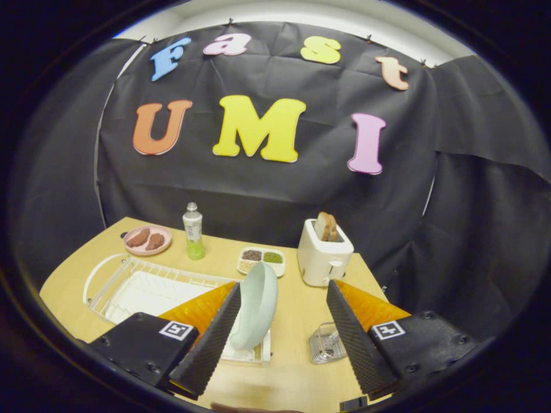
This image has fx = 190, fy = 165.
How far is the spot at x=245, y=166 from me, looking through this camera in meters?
0.710
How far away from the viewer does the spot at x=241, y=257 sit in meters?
0.623
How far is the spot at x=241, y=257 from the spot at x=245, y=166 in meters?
0.396
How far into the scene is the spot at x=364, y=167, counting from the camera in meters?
0.691
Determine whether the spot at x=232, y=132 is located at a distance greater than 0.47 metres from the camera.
Yes.
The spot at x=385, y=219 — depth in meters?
0.757
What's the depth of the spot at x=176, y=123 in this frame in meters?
0.638
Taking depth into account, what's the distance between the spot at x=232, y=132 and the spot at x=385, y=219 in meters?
0.804
